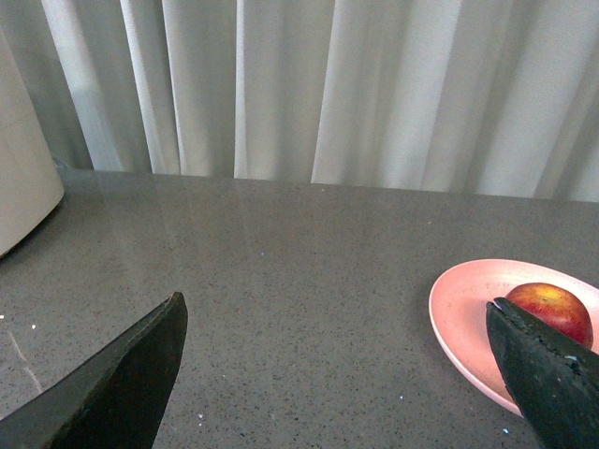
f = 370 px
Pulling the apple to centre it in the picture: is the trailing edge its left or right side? right
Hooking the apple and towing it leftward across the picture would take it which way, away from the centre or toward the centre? toward the centre
